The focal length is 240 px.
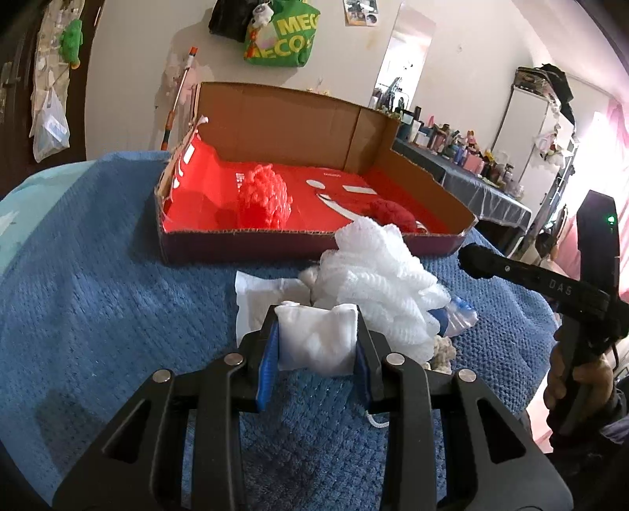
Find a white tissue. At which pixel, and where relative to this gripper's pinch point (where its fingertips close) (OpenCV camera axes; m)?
(255,295), offset (-0.041, -0.003, 0.042)

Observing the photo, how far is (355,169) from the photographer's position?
46.5 cm

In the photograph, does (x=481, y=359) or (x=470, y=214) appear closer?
(x=481, y=359)

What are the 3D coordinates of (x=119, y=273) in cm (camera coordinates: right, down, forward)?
(-15.7, 1.9, 15.2)

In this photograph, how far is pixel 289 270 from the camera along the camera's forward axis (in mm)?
210

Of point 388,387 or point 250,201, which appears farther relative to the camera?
point 250,201

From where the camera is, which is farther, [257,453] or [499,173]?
[499,173]

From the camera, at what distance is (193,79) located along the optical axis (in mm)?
877

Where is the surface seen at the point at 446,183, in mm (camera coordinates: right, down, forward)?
(570, -288, 894)

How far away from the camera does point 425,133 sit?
1.307m

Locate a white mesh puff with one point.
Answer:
[377,275]

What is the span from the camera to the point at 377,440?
0.109m

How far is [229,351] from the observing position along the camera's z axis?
13.8cm

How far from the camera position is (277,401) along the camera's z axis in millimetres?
120

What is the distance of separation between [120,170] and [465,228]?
52.0cm

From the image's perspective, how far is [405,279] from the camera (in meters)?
0.134

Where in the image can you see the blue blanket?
(98, 283)

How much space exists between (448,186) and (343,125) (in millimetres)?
741

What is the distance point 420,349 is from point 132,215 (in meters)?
0.288

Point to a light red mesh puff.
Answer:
(265, 200)

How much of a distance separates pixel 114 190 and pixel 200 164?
0.129 m
